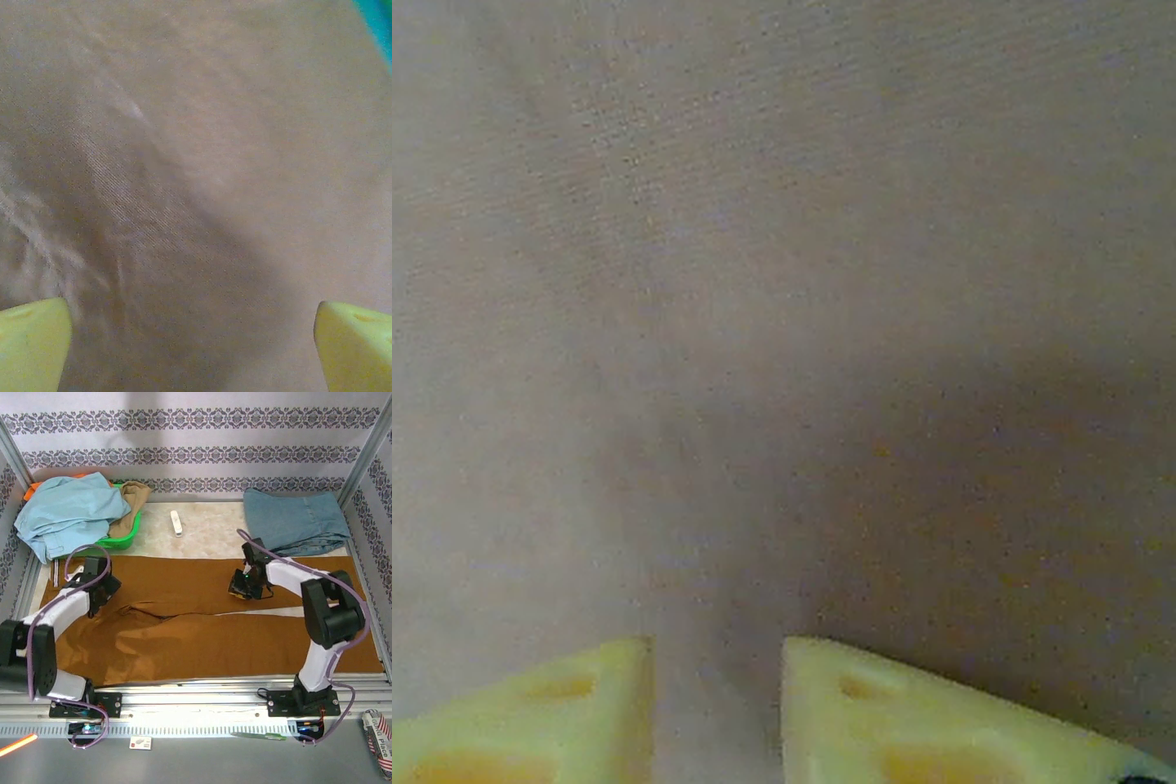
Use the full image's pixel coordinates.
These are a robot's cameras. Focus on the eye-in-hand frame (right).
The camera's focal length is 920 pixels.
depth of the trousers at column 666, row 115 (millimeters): 87
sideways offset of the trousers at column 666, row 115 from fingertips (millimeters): left by 5
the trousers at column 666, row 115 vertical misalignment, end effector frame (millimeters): up by 53
